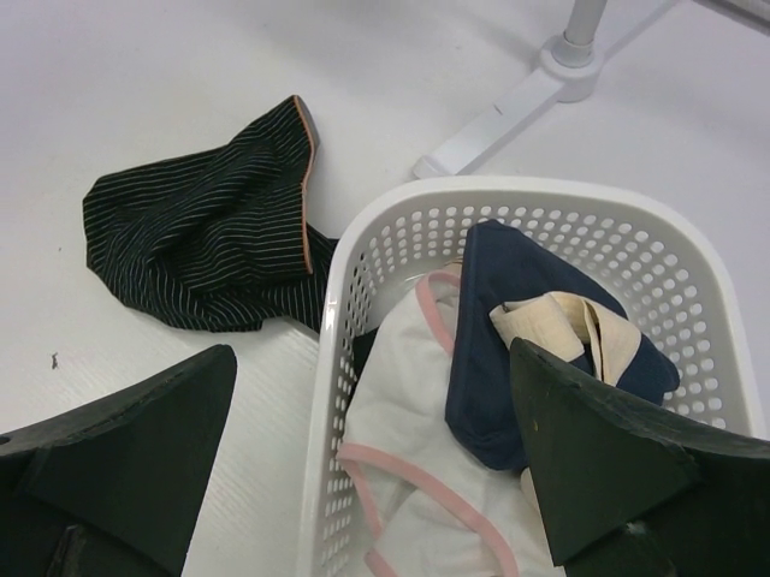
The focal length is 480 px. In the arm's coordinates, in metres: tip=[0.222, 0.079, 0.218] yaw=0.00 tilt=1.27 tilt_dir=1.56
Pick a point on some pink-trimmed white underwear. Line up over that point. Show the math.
Pink-trimmed white underwear: pixel (409, 409)
Going straight down, the gripper lands at: (376, 407)
Error right in the picture ≈ 0.017 m
Error up in the picture ≈ -0.002 m
Picture right, in the arm's axes = (cos(yaw), sin(yaw)) = (cos(0.00), sin(0.00)) = (1.000, 0.000)
Picture up, in the arm's axes = (-sin(yaw), cos(yaw)) = (0.000, 1.000)
Move = error right × picture right + error up × picture up = 0.017 × (1.000, 0.000) + (-0.002) × (0.000, 1.000) = (0.017, -0.002) m
Target = tip + move = (0.222, 0.079) + (0.017, -0.002) = (0.239, 0.077) m
Length of the move = √(0.017² + (-0.002)²) = 0.017 m
Lined up before the move (within 0.02 m)? 0.017 < 0.02, so yes
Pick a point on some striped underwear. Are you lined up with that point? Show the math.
Striped underwear: pixel (205, 241)
Going straight down, the gripper lands at: (376, 407)
Error right in the picture ≈ -0.120 m
Error up in the picture ≈ 0.123 m
Picture right, in the arm's axes = (cos(yaw), sin(yaw)) = (cos(0.00), sin(0.00)) = (1.000, 0.000)
Picture up, in the arm's axes = (-sin(yaw), cos(yaw)) = (0.000, 1.000)
Move = error right × picture right + error up × picture up = -0.120 × (1.000, 0.000) + 0.123 × (0.000, 1.000) = (-0.120, 0.123) m
Target = tip + move = (0.222, 0.079) + (-0.120, 0.123) = (0.102, 0.202) m
Length of the move = √((-0.120)² + 0.123²) = 0.172 m
Lined up (within 0.02 m)? 0.172 ≥ 0.02, so no
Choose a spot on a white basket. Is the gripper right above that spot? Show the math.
White basket: pixel (349, 277)
Going straight down, the gripper lands at: (376, 407)
Error right in the picture ≈ -0.017 m
Error up in the picture ≈ 0.082 m
Picture right, in the arm's axes = (cos(yaw), sin(yaw)) = (cos(0.00), sin(0.00)) = (1.000, 0.000)
Picture up, in the arm's axes = (-sin(yaw), cos(yaw)) = (0.000, 1.000)
Move = error right × picture right + error up × picture up = -0.017 × (1.000, 0.000) + 0.082 × (0.000, 1.000) = (-0.017, 0.082) m
Target = tip + move = (0.222, 0.079) + (-0.017, 0.082) = (0.205, 0.161) m
Length of the move = √((-0.017)² + 0.082²) = 0.084 m
Lined up (within 0.02 m)? 0.084 ≥ 0.02, so no
